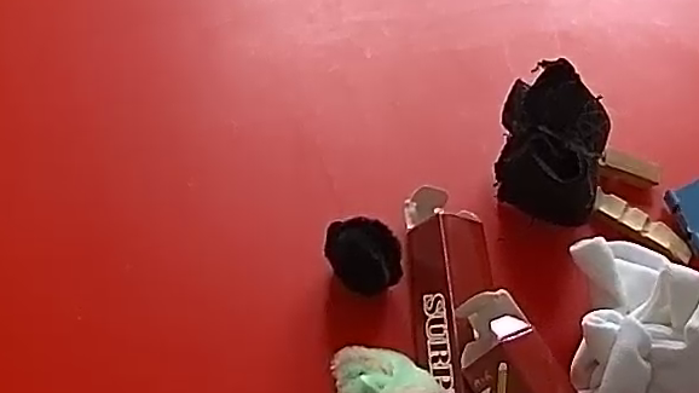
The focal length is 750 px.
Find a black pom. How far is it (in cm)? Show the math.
Position in the image: (365, 256)
Endpoints: (325, 256), (402, 256)
Size in pixels = 402 - 325 = 77 px
Physical size ~ 2.5 cm
Depth = focal length * physical size / size in pixels = 750 * 2.5 / 77 = 24.4 cm
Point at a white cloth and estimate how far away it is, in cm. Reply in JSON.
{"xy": [654, 350], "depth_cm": 19.9}
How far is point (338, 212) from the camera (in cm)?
27.5
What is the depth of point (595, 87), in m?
0.337
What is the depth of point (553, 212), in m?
0.264
